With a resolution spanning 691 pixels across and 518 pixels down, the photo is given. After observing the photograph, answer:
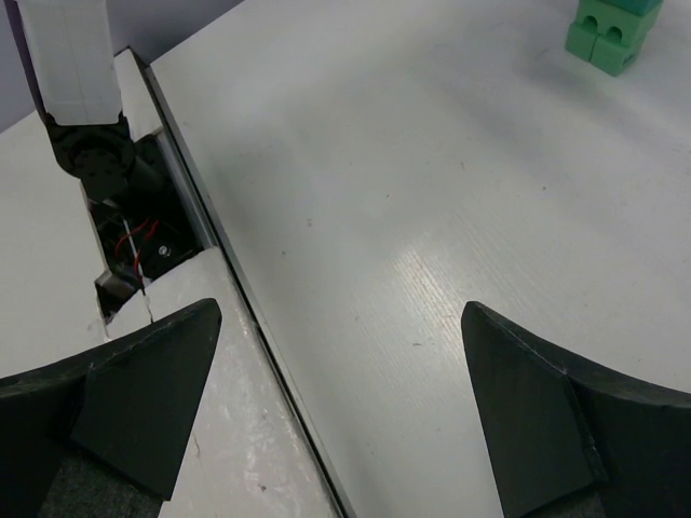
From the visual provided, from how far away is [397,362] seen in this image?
0.354 m

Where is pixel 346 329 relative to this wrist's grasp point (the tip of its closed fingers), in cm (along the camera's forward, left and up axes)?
(22.8, 0.2, -4.7)

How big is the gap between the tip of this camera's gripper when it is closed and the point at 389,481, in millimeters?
233

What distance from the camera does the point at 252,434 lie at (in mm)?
359

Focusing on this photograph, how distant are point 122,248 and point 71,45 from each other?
23.1 centimetres

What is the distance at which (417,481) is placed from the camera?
316mm

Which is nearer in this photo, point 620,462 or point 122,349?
point 620,462

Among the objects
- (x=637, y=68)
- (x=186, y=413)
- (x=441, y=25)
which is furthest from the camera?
(x=441, y=25)

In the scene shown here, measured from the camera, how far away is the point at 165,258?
45.3cm

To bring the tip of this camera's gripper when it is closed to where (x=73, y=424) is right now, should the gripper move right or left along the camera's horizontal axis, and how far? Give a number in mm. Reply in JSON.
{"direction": "left", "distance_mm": 44}

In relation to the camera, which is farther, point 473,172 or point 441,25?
point 441,25

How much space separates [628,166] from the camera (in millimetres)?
363

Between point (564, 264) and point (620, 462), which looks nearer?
point (620, 462)

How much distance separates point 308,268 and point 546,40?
34.2 centimetres

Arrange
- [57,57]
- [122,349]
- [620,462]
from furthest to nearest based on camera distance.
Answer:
[57,57]
[122,349]
[620,462]

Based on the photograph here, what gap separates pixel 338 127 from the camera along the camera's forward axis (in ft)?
1.537

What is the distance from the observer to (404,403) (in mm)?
340

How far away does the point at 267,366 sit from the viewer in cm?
38.1

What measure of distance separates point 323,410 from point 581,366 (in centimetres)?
29.8

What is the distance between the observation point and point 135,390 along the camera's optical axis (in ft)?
0.313

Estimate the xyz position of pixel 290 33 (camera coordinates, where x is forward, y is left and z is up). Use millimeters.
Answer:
(553, 84, 292)

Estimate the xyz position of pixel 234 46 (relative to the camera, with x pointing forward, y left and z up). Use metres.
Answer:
(0.575, 0.164, 0.286)

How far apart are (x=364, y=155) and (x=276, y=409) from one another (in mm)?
262

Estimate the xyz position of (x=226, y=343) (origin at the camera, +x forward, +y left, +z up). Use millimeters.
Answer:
(400, 122, -83)

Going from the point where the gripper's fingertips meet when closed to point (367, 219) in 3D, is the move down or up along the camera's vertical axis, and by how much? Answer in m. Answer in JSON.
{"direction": "up", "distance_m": 0.054}

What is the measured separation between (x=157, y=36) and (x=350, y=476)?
66.4cm

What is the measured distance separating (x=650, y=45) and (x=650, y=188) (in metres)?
0.158
